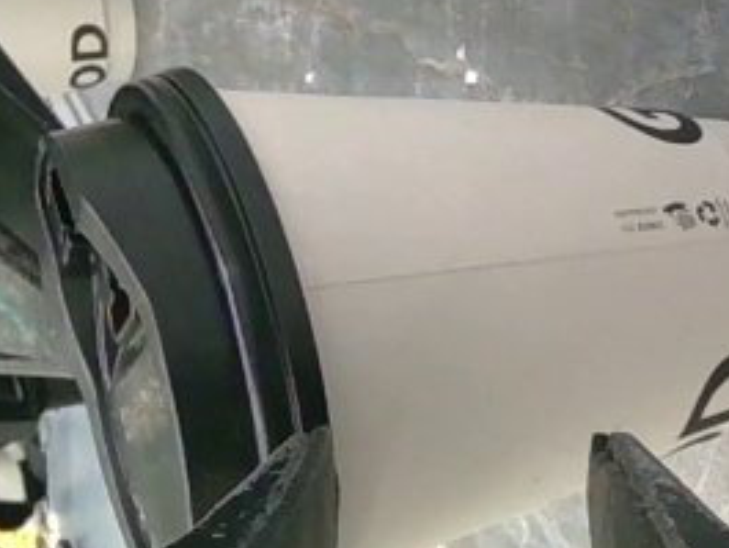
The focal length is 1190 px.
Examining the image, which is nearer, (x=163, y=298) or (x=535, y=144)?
(x=163, y=298)

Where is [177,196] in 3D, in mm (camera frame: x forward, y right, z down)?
(161, -24, -10)

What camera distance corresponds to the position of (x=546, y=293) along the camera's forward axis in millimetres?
176

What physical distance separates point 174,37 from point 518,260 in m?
0.400

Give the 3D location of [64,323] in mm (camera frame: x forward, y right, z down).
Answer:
(206, -50, 9)

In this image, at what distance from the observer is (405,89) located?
0.351 meters

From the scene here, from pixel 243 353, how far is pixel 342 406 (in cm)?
1.6

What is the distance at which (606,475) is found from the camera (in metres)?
0.125

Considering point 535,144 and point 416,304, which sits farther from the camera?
point 535,144

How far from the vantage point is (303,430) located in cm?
15.4

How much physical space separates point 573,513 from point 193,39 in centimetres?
30.3

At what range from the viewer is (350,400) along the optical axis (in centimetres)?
16.0

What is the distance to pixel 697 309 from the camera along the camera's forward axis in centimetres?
19.3

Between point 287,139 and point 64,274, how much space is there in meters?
0.047

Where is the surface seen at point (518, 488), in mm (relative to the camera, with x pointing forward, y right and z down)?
(184, 24, 34)

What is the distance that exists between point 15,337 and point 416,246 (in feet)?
0.316

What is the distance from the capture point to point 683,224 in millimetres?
194

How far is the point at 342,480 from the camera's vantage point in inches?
6.42

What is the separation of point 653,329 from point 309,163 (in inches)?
2.44

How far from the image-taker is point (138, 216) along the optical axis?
0.523ft
